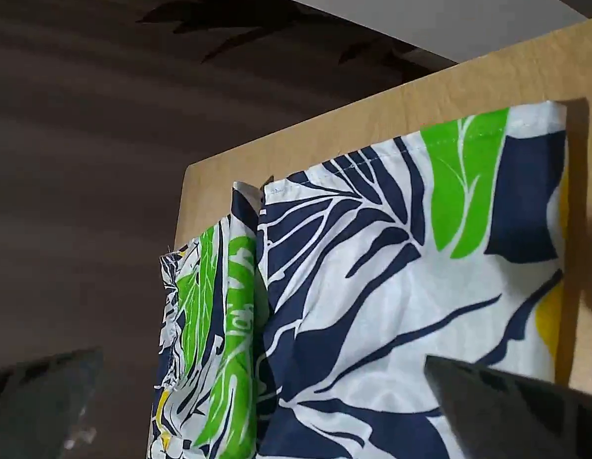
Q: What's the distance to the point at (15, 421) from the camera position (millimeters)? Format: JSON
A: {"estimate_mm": 76}
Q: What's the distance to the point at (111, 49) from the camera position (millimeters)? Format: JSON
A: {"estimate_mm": 1073}
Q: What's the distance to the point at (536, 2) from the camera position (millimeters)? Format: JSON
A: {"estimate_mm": 535}
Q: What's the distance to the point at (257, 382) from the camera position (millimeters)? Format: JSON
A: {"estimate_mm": 334}
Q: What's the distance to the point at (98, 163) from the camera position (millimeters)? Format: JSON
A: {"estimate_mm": 1061}
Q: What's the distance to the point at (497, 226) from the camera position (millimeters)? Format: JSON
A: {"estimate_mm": 170}
